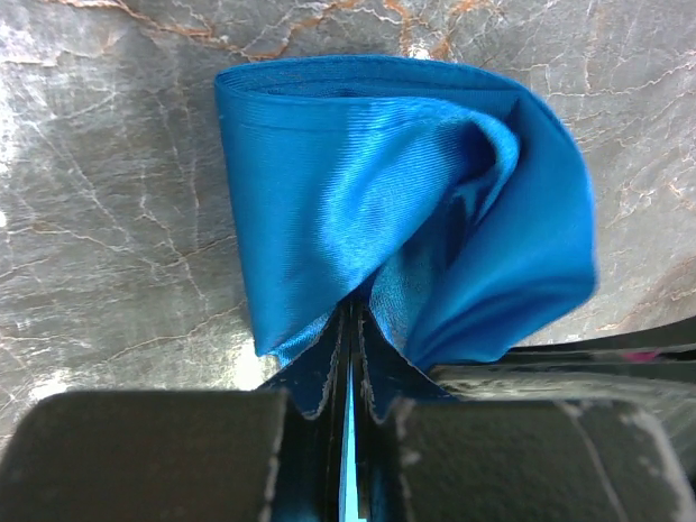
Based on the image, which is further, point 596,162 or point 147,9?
point 596,162

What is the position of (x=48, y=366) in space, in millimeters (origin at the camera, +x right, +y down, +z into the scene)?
(-80, 28, 117)

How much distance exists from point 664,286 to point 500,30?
220 mm

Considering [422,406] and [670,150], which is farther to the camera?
[670,150]

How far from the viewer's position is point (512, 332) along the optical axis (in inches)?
4.52

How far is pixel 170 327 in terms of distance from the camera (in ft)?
0.42

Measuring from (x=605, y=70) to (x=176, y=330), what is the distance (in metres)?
0.17

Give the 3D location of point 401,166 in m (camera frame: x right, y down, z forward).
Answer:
(0.013, -0.023, 0.109)

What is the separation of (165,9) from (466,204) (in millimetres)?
85

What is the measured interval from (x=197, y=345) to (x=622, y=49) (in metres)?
0.18

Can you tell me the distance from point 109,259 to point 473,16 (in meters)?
0.12

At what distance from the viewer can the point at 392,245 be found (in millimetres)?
121

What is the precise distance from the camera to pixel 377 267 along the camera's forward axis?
0.420 feet

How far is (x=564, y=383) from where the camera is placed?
109mm

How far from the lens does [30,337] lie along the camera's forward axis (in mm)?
112

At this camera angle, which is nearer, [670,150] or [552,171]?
[552,171]

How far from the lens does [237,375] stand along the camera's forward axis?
5.82 inches

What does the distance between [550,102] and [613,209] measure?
0.08 meters

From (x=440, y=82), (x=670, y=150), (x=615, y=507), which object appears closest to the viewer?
(x=615, y=507)

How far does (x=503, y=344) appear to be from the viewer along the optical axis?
0.12 meters

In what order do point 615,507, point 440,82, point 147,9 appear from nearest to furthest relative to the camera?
point 615,507 → point 147,9 → point 440,82

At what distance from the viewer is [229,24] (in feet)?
0.32

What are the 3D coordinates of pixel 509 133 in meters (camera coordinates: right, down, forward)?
(0.041, -0.032, 0.110)
